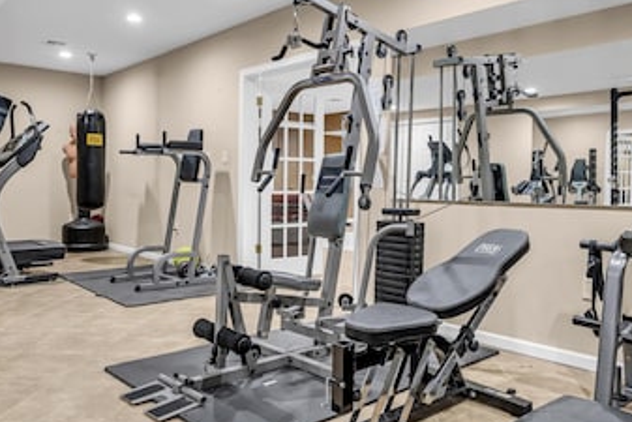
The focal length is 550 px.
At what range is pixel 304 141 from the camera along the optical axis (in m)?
6.16

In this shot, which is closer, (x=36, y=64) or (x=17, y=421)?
(x=17, y=421)

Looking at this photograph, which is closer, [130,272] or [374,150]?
[374,150]

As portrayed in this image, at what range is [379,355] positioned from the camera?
91.5 inches

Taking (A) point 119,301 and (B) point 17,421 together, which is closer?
(B) point 17,421

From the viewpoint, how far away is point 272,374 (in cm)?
305

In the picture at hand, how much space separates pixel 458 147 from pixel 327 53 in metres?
1.48

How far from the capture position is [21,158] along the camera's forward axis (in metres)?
5.31

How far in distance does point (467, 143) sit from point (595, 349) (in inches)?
61.1

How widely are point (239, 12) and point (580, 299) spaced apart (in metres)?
4.00

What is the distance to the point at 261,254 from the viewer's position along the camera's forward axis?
19.1 feet

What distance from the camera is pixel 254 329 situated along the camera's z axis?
4.24m

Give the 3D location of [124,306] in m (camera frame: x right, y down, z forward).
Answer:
(-1.58, 0.78, 4.57)

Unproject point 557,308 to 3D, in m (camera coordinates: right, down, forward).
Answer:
(1.45, 0.58, 3.28)

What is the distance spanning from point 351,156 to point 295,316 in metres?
0.92

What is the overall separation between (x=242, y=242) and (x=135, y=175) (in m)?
2.70

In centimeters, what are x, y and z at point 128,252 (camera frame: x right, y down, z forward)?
(-262, 56, 770)

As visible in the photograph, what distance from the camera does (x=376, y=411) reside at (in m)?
2.26

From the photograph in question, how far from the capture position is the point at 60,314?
4.32m

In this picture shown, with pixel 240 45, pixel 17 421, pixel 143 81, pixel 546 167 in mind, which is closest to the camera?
pixel 17 421

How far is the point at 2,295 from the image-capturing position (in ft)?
16.3

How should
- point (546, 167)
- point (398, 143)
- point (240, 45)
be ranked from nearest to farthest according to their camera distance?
point (546, 167)
point (398, 143)
point (240, 45)

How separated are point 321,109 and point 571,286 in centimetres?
364
